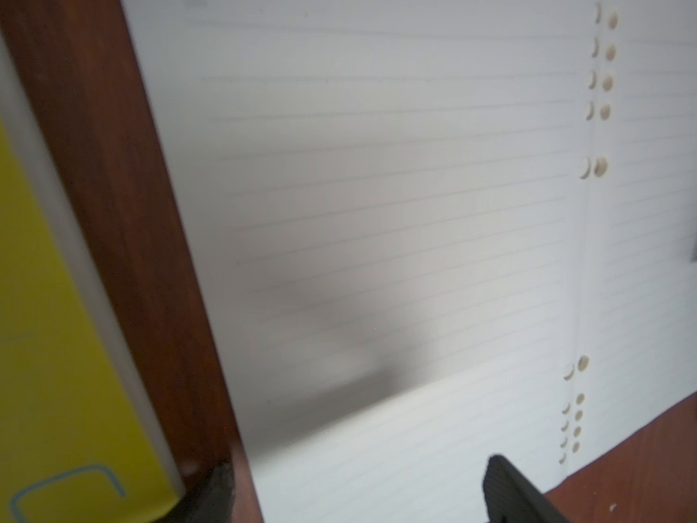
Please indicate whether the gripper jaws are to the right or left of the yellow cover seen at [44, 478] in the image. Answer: Right.
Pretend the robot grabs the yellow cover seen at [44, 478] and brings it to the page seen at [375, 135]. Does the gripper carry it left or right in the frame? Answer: Right.
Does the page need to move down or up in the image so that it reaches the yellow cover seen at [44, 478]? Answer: Down.
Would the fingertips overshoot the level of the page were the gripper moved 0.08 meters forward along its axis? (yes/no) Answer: Yes.
